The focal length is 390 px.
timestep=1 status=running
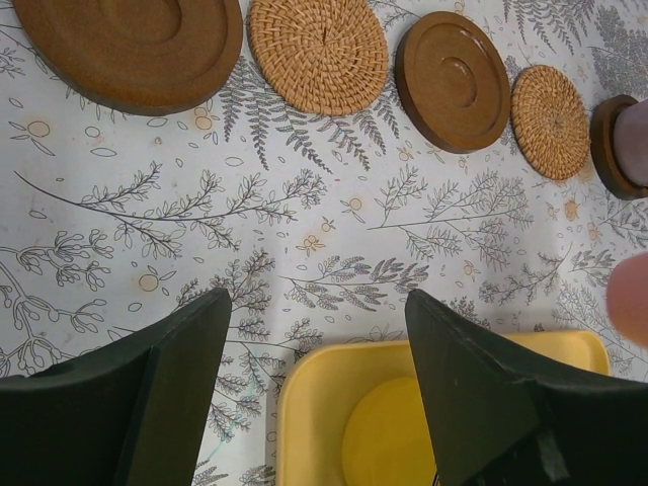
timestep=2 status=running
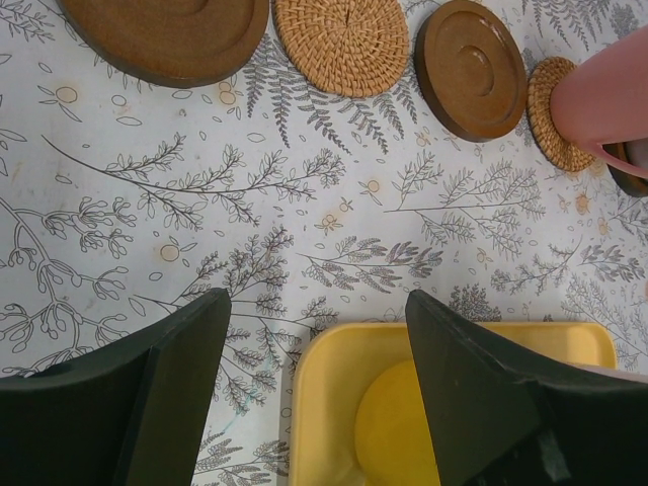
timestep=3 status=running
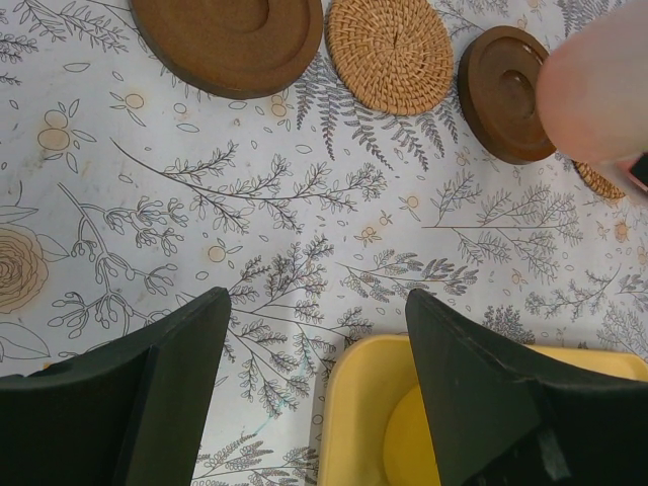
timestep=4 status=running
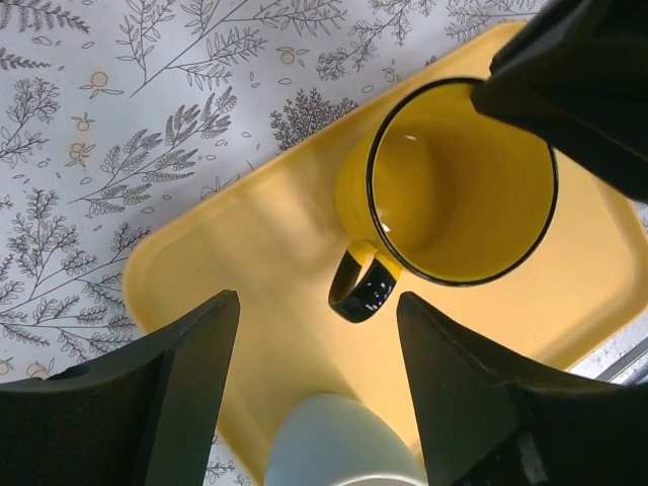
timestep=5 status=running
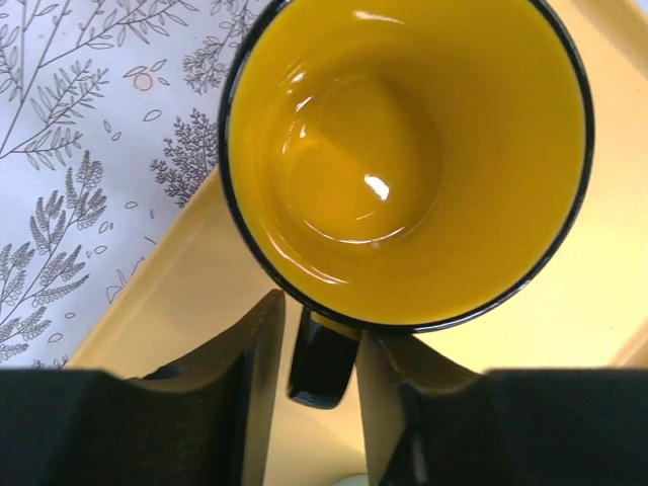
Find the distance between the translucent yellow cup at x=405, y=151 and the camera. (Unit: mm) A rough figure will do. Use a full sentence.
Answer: The distance from the camera to the translucent yellow cup at x=405, y=151 is 159 millimeters.
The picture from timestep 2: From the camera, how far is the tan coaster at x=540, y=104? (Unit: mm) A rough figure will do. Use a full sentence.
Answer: The camera's distance to the tan coaster at x=540, y=104 comes out to 339 millimeters.
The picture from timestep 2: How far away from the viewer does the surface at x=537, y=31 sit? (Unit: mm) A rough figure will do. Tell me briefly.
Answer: The surface at x=537, y=31 sits 355 millimeters from the camera.
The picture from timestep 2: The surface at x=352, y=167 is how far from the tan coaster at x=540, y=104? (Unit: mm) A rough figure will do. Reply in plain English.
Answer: Straight-line distance, the tan coaster at x=540, y=104 to the surface at x=352, y=167: 204 millimeters.
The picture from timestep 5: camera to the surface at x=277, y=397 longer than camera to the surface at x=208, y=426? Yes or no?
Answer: Yes.
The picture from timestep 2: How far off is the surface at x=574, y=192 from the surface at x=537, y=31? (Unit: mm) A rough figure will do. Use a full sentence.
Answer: A string stretched from the surface at x=537, y=31 to the surface at x=574, y=192 would measure 151 millimeters.
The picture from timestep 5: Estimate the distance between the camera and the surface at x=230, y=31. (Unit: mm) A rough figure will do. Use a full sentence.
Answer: From the lens, the surface at x=230, y=31 is about 164 millimeters away.
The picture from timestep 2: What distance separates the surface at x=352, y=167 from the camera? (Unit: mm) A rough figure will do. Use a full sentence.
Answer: From the look of it, the surface at x=352, y=167 is 255 millimeters from the camera.
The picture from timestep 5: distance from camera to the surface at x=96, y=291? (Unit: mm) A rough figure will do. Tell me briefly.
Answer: The depth of the surface at x=96, y=291 is 177 millimeters.
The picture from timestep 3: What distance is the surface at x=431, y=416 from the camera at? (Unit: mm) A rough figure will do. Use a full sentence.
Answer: The surface at x=431, y=416 appears at a camera distance of 118 millimeters.
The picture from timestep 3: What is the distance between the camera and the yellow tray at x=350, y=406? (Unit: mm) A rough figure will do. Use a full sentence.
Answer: From the lens, the yellow tray at x=350, y=406 is about 230 millimeters away.
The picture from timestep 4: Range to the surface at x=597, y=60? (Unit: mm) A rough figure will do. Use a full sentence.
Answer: The z-distance from the camera to the surface at x=597, y=60 is 106 millimeters.
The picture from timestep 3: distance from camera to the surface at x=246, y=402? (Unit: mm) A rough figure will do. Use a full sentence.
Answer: The camera is separated from the surface at x=246, y=402 by 210 millimeters.
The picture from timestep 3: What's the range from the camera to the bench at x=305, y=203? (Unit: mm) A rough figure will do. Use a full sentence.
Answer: The image puts the bench at x=305, y=203 at a depth of 234 millimeters.
